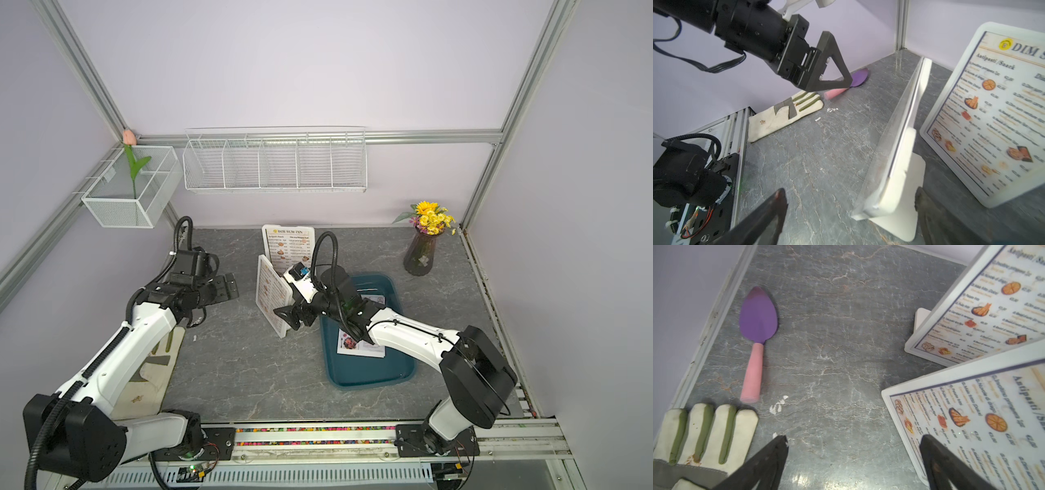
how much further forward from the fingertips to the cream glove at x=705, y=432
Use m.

About 0.095 meters.

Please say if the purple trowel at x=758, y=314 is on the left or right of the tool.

Left.

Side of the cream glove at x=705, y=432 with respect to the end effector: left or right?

Left.

